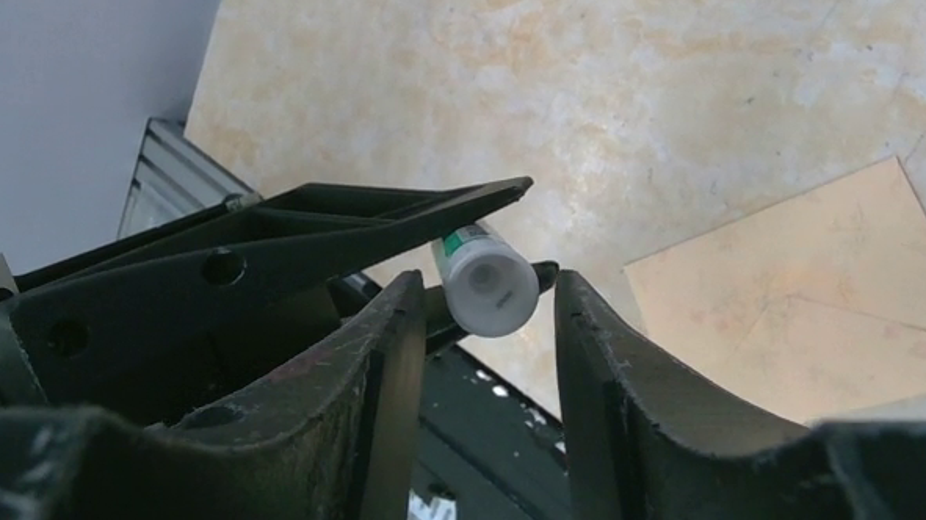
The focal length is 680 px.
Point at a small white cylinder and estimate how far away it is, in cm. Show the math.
Position in the image: (491, 287)
Edges: (444, 294), (529, 266)
Apparent size = √((529 - 444)² + (294 - 266)²) = 89 px
Real size ≈ 1.9 cm
Depth = focal length · real size / apparent size = 680 · 1.9 / 89 = 14.5 cm
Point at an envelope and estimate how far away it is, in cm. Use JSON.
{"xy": [809, 306], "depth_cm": 35.7}
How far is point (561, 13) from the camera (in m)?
0.447
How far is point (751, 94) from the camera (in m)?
0.378
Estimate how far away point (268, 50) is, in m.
0.618
